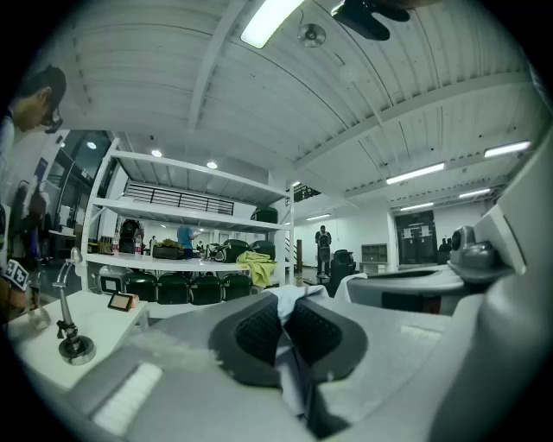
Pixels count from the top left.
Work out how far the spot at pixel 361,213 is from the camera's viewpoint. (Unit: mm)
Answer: 4073 mm
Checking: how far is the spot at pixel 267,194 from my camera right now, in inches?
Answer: 58.2 in
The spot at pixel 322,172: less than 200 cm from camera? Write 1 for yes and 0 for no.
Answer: 0
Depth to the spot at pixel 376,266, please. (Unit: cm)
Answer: 339.6 cm
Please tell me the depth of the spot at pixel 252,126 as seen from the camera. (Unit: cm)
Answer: 157.0 cm
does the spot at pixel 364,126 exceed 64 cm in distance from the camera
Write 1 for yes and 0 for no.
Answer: 1
